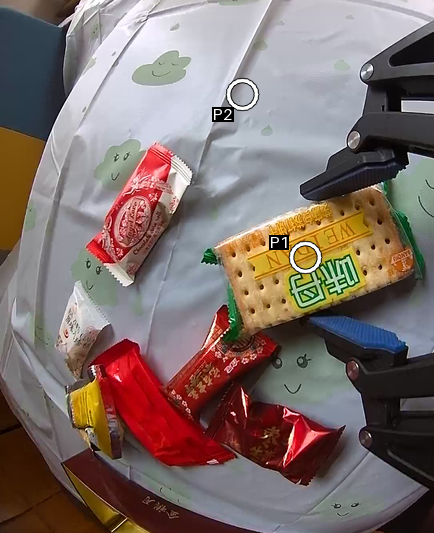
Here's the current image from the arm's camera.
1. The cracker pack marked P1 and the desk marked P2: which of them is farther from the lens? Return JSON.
{"answer": "desk"}
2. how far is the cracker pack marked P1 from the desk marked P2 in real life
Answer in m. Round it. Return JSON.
{"answer_m": 0.12}
